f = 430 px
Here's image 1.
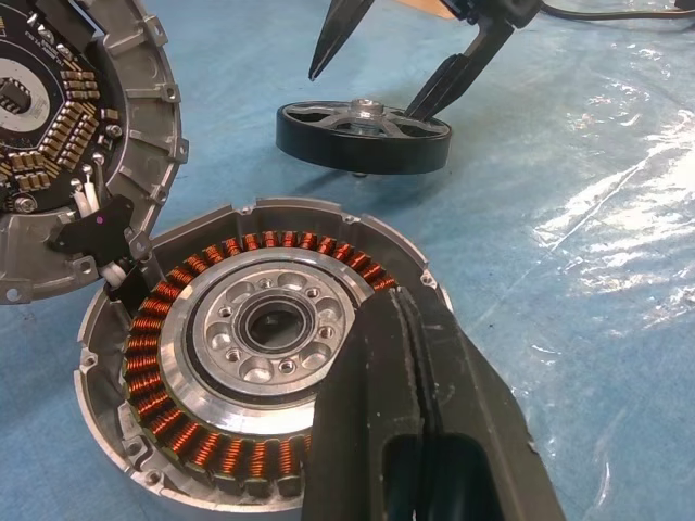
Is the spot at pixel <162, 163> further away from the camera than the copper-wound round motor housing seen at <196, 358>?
yes
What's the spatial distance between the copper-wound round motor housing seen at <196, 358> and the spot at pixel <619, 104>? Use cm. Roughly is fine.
33
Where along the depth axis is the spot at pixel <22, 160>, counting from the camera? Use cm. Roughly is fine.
10
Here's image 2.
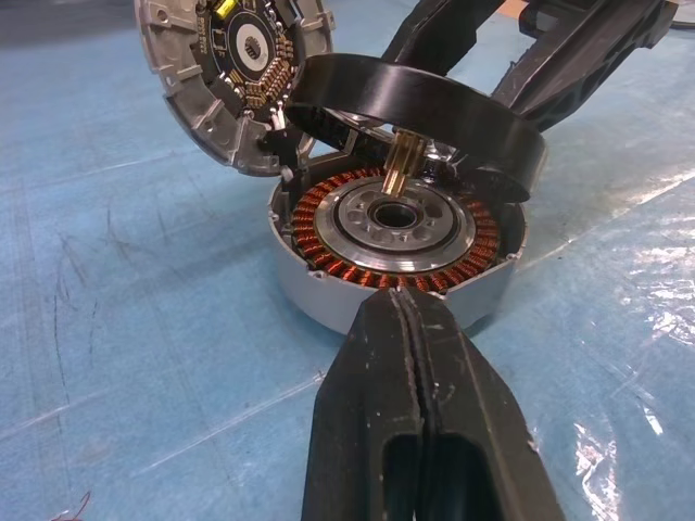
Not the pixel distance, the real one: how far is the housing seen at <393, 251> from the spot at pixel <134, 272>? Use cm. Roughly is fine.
11
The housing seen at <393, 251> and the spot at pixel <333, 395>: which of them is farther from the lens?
housing seen at <393, 251>
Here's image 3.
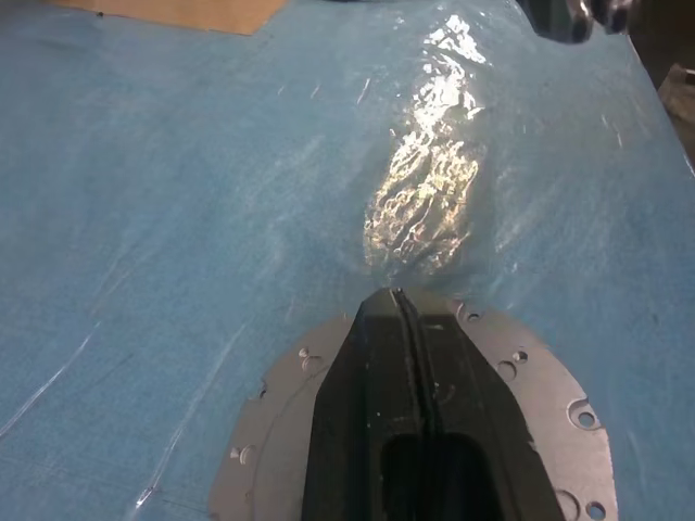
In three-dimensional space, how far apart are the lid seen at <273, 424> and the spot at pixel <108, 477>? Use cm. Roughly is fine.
8
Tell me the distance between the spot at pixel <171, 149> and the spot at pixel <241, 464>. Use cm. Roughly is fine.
21
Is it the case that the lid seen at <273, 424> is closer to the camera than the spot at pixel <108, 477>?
yes
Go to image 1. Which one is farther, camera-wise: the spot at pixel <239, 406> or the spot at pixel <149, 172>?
spot at pixel <149, 172>
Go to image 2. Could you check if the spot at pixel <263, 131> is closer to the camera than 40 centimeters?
yes
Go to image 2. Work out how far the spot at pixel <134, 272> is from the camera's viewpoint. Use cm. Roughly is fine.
18
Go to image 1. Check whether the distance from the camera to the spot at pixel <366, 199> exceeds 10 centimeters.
yes
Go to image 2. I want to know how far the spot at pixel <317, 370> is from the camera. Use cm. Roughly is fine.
15
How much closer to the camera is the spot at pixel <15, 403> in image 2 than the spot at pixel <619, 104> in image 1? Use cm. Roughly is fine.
16
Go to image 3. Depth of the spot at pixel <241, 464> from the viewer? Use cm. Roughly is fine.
12
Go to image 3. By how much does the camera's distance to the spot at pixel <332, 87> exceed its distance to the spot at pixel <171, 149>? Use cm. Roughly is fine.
6
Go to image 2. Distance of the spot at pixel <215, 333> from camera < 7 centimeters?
no
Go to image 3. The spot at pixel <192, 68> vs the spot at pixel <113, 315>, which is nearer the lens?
spot at pixel <113, 315>
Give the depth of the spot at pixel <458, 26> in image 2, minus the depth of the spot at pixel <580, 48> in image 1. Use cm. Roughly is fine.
-22
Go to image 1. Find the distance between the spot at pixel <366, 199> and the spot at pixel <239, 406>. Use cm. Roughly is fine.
13
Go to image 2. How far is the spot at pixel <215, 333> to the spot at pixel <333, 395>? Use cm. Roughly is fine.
10
